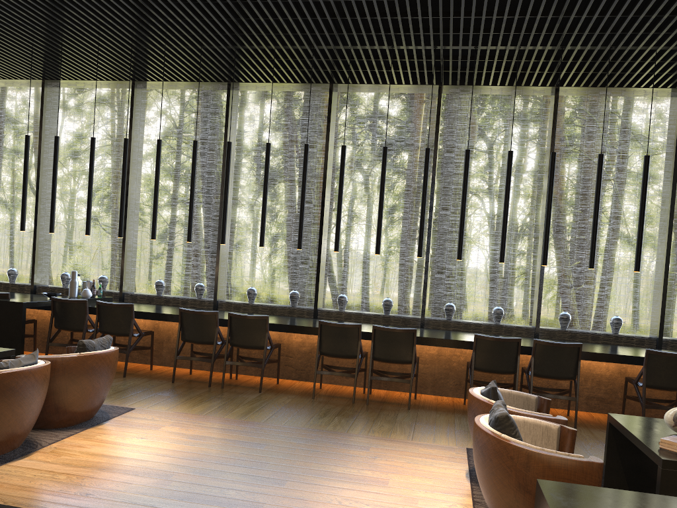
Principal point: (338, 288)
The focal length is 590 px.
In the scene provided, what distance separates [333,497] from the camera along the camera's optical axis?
11.6 feet

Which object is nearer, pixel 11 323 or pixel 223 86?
pixel 11 323

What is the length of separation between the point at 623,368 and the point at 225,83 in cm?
642

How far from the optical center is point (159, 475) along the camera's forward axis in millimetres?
3682

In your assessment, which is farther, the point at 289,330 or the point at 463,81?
the point at 463,81

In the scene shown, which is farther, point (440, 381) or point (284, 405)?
point (440, 381)

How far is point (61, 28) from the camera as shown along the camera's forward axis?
6782 mm

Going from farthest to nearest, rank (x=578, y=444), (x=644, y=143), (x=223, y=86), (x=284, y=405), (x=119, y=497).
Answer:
1. (x=644, y=143)
2. (x=223, y=86)
3. (x=284, y=405)
4. (x=578, y=444)
5. (x=119, y=497)

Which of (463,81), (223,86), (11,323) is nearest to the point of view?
(11,323)

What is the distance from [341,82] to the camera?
26.5ft

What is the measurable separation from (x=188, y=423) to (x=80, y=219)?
17.4 feet

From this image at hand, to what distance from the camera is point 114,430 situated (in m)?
4.55

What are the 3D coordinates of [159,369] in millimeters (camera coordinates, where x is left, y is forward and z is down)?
(2186, 7156, 987)

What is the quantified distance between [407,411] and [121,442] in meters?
2.78

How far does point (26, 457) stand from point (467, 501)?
286 cm

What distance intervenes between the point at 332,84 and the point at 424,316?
11.3ft

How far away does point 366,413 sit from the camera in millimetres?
5698

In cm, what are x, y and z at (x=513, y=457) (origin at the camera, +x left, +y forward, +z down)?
(-86, 288, 83)

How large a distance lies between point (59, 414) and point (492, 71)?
605cm

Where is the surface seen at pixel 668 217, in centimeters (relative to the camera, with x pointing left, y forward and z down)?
(-418, 742, -90)

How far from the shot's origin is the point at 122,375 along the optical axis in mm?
6646

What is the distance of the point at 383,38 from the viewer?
7.02 metres

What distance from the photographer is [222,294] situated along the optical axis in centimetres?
854
